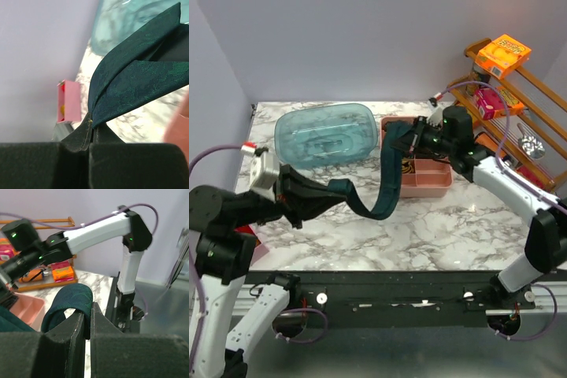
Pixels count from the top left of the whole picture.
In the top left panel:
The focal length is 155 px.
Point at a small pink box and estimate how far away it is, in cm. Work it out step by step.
Pixel: (68, 100)
Edge pixels: (69, 80), (69, 121)
Size in pixels = 121 - 80 = 41 px
Physical size: about 16.5 cm
Depth = focal length * physical size / size in pixels = 155 * 16.5 / 41 = 62.4 cm
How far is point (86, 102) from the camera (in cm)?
61.3
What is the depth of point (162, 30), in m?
0.13
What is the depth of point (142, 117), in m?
0.40
